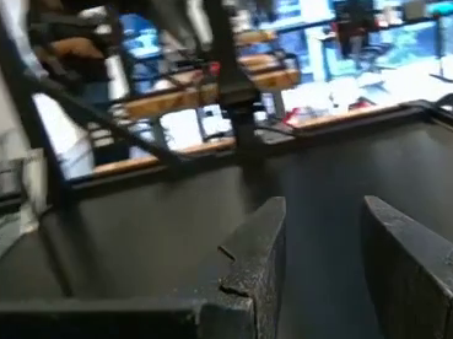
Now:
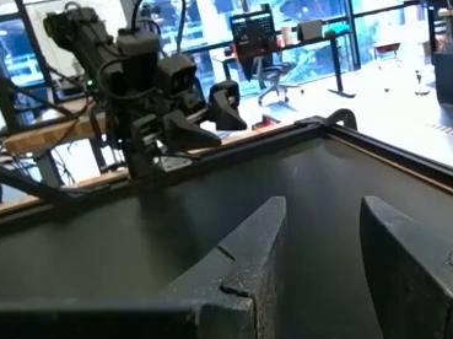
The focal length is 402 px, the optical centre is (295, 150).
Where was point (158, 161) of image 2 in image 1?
[259, 134]
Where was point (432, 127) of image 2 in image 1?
out of view
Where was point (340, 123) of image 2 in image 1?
[447, 108]
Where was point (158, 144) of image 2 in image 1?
[258, 117]
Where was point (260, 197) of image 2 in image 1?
[358, 177]
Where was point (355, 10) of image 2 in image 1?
out of view
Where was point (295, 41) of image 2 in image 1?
[397, 20]
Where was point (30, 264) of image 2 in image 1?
[146, 218]
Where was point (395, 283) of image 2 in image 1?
on the gripper
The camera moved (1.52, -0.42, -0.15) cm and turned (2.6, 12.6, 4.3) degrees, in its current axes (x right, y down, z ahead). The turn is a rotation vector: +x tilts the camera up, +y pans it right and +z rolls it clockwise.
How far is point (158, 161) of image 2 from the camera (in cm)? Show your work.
Same point in image 1: (259, 134)
Lens distortion: small
Corrected for the turn = (259, 134) rotated by (-2.6, -12.6, -4.3) degrees = (166, 158)
Disparity in x = 166 − 158 = 8 px, too small to triangulate
Depth by eye ≈ 64.5 cm
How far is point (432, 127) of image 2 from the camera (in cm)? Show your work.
Same point in image 1: out of view, so can't triangulate
Depth by eye ≈ 266.5 cm
